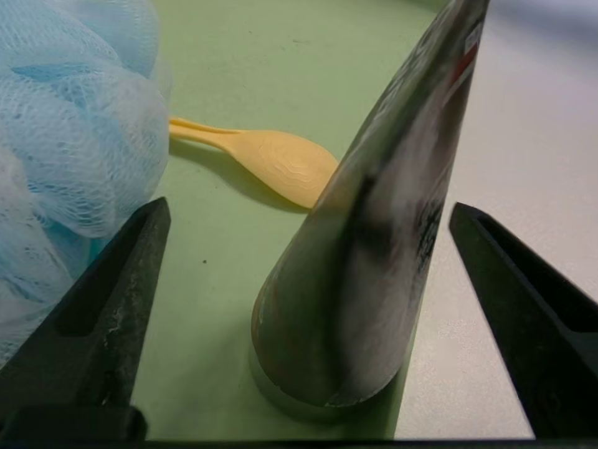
which one is more distant point 182,275 or point 35,69
Answer: point 182,275
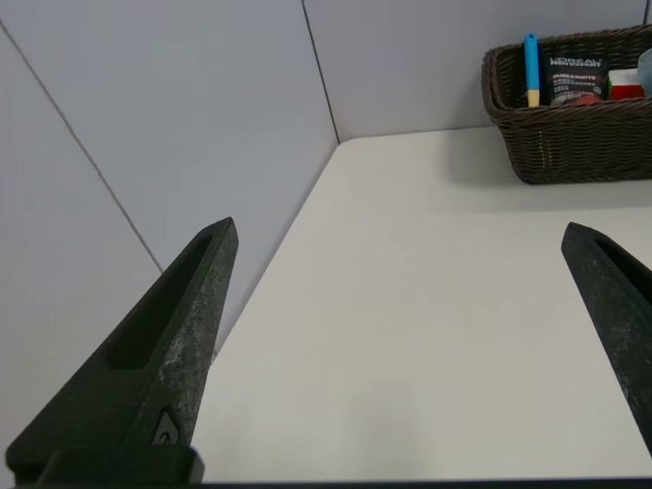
which one is more distant point 466,31 or point 138,419
Answer: point 466,31
